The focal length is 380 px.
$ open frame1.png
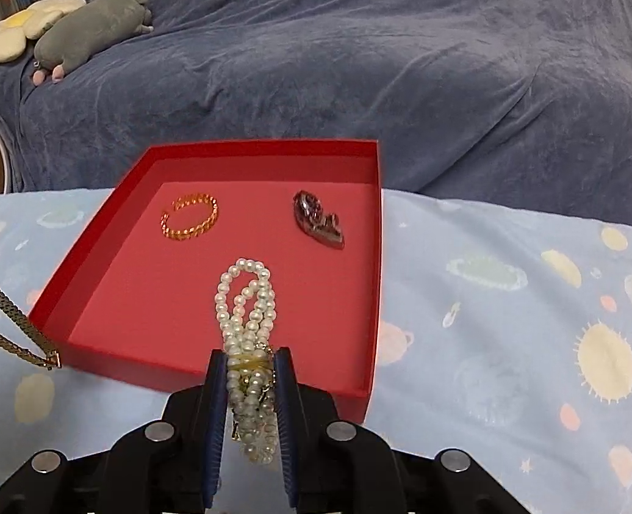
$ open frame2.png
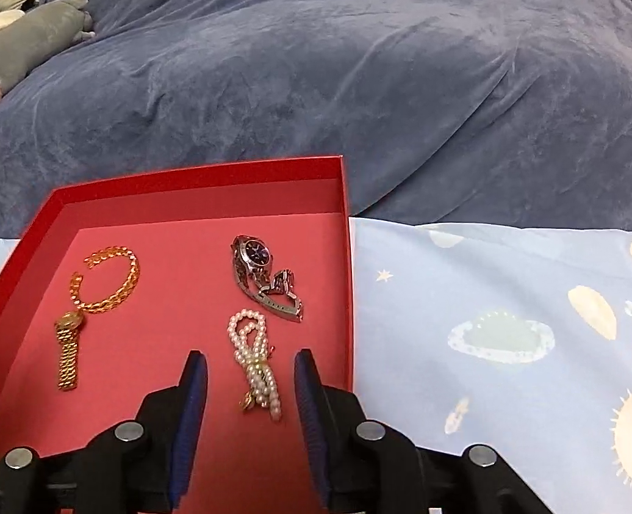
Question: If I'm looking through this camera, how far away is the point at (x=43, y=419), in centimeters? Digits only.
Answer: 17.5

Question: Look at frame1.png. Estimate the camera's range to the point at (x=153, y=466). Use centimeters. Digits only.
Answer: 6.0

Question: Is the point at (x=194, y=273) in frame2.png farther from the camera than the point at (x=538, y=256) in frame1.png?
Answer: no

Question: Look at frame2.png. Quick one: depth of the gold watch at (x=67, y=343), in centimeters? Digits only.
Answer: 20.8

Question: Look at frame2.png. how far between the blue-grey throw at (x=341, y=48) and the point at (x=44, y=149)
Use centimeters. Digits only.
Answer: 70.5

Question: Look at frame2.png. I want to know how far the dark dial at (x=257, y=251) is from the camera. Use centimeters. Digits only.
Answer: 24.4

